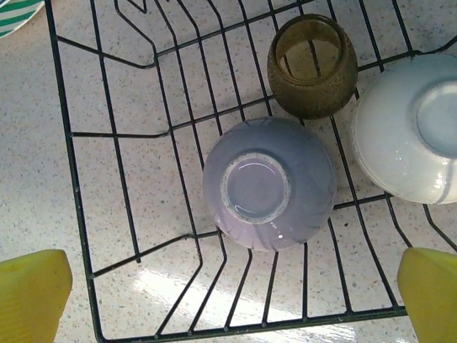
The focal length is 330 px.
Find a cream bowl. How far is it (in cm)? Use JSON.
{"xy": [424, 125], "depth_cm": 20.7}
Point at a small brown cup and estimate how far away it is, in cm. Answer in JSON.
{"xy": [308, 96], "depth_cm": 23.3}
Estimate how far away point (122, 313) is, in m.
0.36
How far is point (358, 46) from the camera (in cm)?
30.7
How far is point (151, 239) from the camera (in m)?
0.36
